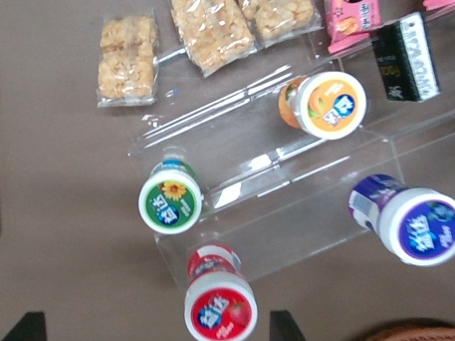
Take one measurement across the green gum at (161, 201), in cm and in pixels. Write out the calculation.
Real size ≈ 5.5 cm
Edges: (140, 212), (197, 184)
Apparent size = sqrt((197 - 140)^2 + (212 - 184)^2) = 64 px
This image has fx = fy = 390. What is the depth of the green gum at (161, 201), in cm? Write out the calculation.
Distance from the camera = focal length * real size / apparent size = 390 * 5.5 / 64 = 33.5 cm
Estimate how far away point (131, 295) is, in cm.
53.4
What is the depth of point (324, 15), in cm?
42.9
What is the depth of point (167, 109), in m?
0.481
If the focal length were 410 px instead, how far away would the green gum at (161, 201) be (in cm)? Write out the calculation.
Distance from the camera = focal length * real size / apparent size = 410 * 5.5 / 64 = 35.2 cm
